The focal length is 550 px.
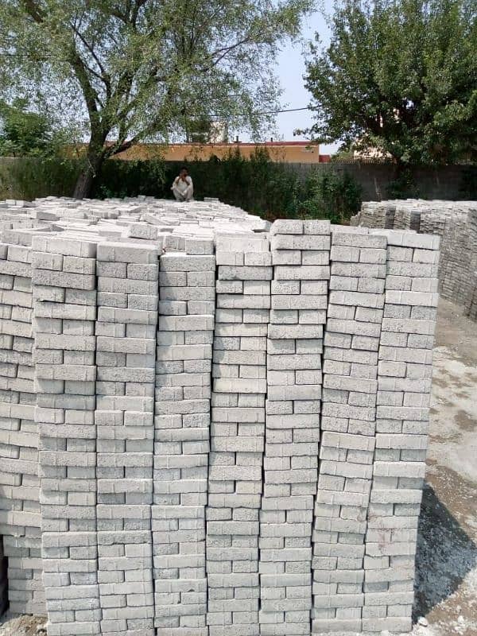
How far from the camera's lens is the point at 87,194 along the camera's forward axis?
678 inches

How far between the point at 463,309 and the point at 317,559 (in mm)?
8924

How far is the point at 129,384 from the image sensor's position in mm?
3127

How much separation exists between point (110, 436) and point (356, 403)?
4.81ft

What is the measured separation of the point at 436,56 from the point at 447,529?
16700 mm

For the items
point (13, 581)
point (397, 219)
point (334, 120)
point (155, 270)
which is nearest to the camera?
point (155, 270)

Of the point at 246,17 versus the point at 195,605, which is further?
the point at 246,17

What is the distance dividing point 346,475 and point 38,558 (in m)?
2.05

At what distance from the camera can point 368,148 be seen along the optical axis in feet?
68.3

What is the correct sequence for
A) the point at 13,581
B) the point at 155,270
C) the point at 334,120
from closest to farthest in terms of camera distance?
the point at 155,270 < the point at 13,581 < the point at 334,120

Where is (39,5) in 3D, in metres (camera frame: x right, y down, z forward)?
(-5.26, -8.26, 14.43)

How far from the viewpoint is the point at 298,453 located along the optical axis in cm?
332

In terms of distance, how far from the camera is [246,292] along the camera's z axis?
3.12 meters

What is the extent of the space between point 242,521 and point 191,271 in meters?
1.56

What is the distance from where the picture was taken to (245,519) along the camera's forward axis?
11.0ft

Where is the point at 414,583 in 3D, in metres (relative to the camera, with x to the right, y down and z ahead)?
(1.27, 1.91, 3.93)

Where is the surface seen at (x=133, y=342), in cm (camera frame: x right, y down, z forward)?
(-58, 14, 306)

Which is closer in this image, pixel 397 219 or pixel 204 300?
pixel 204 300

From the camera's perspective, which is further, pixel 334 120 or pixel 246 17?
pixel 334 120

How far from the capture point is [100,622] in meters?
3.41

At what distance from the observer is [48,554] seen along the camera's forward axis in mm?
3312

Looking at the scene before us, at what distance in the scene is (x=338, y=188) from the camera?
20422 millimetres

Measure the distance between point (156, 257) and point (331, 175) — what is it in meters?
18.5
